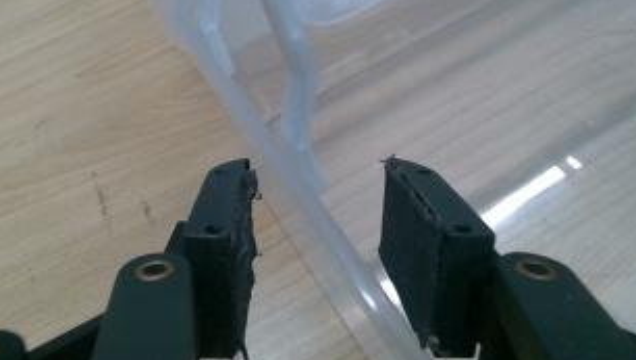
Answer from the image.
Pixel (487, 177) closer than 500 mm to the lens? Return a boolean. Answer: true
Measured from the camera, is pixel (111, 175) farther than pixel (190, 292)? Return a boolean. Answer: true
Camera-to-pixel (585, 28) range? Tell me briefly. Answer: Roughly 273 mm from the viewpoint.
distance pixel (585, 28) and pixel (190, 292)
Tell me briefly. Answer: Estimated: 288 mm.
